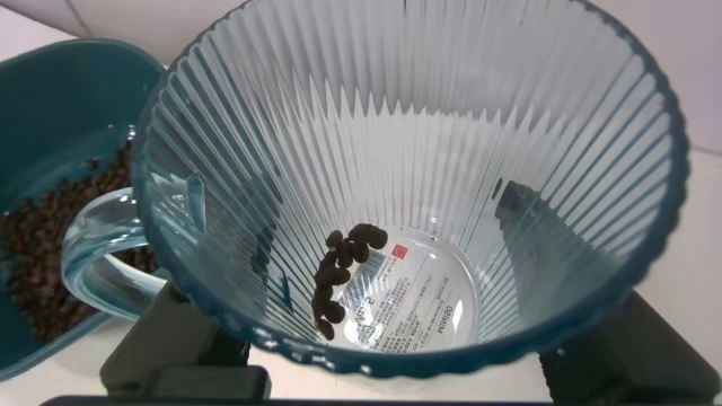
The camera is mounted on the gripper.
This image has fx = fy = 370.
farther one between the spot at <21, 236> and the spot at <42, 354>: The spot at <21, 236>
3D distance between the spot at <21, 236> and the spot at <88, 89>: 0.13 m
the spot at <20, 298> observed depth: 0.27 m
